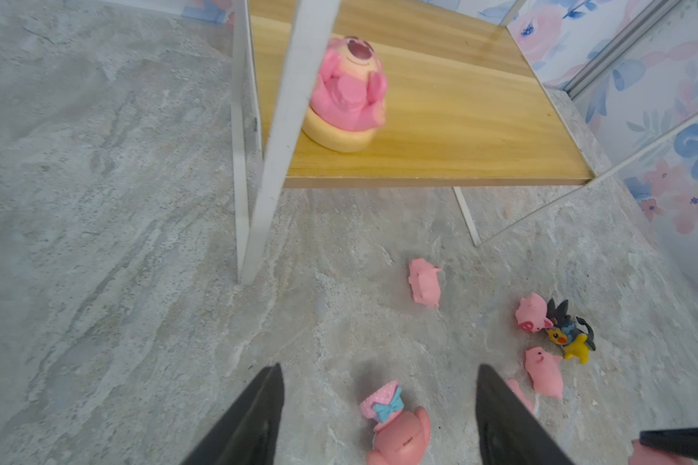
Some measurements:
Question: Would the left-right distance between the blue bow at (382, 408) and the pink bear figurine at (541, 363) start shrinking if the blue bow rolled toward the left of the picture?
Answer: No.

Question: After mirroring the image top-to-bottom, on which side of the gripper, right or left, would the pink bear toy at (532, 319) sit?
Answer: Right.

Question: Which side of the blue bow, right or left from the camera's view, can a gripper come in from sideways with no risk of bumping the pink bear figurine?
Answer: Left.

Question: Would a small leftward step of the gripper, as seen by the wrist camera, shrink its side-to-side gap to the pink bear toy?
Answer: No.

